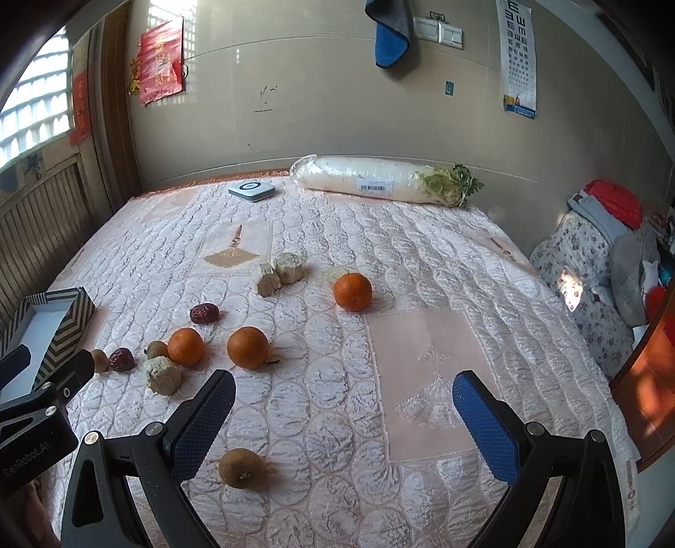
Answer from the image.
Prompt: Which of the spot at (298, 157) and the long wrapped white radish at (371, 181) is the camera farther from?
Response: The spot at (298, 157).

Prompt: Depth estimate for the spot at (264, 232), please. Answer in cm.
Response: 34.1 cm.

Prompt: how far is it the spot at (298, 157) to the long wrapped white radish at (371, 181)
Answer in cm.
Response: 41.3 cm.

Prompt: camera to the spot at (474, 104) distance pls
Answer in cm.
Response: 58.1 cm.

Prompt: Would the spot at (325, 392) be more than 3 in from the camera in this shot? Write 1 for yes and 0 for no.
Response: 1

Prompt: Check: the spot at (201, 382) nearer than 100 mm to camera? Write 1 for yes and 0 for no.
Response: 0

